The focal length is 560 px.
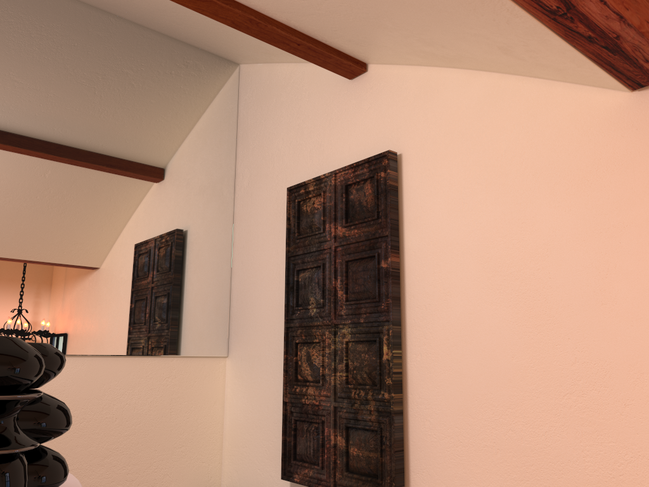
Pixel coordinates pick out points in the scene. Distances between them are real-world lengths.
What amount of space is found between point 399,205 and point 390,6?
0.77 metres

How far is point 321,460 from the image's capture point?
221cm

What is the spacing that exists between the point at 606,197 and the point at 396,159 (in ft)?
2.68

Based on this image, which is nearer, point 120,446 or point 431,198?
point 431,198

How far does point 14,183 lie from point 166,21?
1.04 metres

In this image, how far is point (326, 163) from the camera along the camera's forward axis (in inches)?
99.2

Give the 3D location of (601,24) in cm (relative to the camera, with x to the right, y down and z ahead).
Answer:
(61, -53, 124)

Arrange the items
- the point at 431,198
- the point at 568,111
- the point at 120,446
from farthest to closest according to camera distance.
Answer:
the point at 120,446 > the point at 431,198 > the point at 568,111

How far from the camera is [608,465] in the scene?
1464 millimetres

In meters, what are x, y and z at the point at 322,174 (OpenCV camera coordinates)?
(-0.01, -0.41, 2.53)

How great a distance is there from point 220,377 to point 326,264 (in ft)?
3.21

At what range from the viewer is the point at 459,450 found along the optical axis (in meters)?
1.81

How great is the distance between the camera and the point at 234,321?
115 inches

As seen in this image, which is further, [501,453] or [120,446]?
[120,446]

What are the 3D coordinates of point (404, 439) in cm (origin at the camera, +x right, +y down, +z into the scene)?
(28, 61, 199)

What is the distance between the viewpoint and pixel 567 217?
63.9 inches

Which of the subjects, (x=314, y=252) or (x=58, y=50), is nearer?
(x=314, y=252)

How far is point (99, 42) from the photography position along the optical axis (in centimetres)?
274

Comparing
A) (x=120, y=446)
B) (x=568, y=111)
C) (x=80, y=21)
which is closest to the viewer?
(x=568, y=111)

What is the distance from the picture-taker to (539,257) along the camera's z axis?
1.67 meters

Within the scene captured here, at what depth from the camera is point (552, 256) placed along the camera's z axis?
1640mm

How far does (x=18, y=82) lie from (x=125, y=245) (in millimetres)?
834

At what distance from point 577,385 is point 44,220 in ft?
7.08
